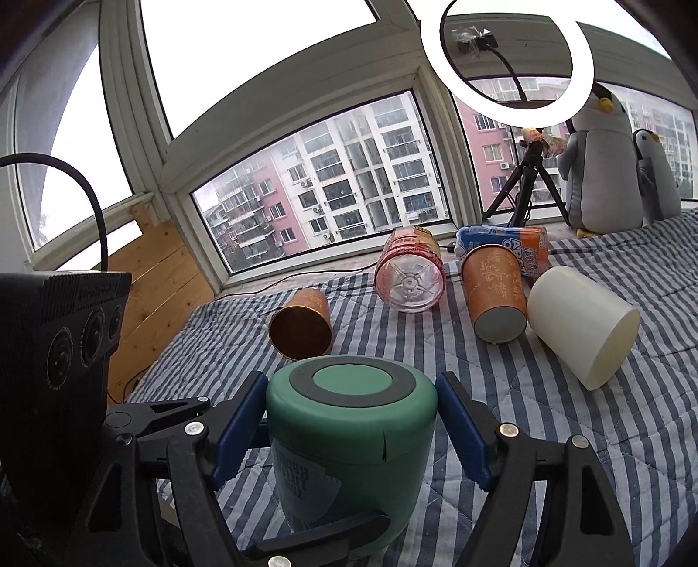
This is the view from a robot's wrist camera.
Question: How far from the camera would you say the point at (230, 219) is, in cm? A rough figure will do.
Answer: 67

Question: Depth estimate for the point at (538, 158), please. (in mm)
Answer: 297

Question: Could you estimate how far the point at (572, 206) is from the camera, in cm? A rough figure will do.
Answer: 34

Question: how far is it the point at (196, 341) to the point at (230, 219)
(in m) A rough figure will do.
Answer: 0.36

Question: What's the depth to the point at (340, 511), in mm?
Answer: 84

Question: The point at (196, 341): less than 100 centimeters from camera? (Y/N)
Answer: Y

